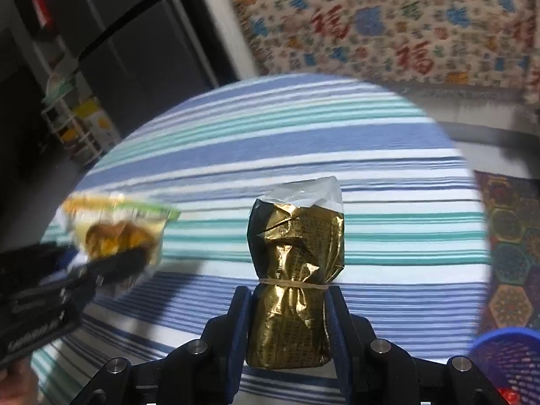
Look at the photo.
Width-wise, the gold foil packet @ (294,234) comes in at 37mm.
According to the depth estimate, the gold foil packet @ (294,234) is 118mm from the camera.
